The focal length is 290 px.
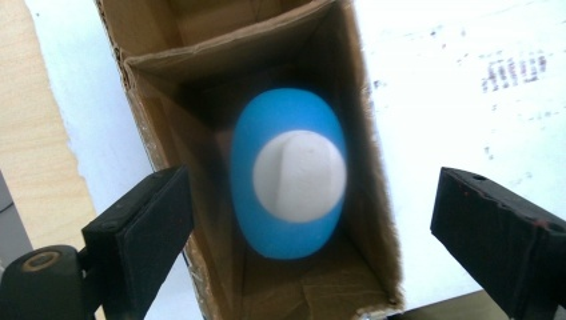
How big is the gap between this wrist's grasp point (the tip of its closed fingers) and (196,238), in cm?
6.7

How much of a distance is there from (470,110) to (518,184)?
0.343 ft

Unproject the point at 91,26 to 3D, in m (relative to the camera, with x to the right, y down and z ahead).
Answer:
(-0.181, -0.128, 0.272)

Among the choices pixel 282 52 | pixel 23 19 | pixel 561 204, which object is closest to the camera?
pixel 282 52

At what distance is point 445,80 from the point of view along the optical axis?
299 millimetres

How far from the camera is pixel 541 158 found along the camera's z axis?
319mm

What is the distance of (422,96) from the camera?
0.983ft

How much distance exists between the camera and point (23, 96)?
11.19 inches

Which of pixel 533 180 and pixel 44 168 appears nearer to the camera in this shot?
pixel 44 168

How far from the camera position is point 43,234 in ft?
1.011

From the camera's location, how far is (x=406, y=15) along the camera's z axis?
0.288 meters

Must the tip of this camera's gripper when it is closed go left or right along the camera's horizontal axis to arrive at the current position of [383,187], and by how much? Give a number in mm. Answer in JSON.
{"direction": "right", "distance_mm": 38}

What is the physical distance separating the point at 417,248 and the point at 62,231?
1.274 feet

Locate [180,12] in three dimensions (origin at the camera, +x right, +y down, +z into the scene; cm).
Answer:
(-9.4, -13.7, 26.6)

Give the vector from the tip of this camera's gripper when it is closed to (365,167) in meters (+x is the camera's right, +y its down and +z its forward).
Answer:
(0.031, -0.004, 0.031)

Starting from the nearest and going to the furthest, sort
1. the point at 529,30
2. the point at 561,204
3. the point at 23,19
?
1. the point at 23,19
2. the point at 529,30
3. the point at 561,204

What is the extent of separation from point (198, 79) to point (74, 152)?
7.37 inches

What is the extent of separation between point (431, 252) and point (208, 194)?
26.7 centimetres

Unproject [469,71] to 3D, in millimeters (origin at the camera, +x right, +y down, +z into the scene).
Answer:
(194, -93, 300)

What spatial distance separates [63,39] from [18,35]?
0.145 feet

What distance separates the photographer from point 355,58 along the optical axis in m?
0.128

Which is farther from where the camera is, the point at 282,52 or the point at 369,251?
the point at 282,52

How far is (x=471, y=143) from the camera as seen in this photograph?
310 millimetres

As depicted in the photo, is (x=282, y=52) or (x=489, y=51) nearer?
(x=282, y=52)

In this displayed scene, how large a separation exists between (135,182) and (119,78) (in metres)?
0.104

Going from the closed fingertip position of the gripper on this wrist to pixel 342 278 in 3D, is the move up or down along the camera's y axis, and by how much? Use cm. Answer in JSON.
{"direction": "down", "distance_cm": 6.3}

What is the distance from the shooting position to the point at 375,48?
0.949 ft
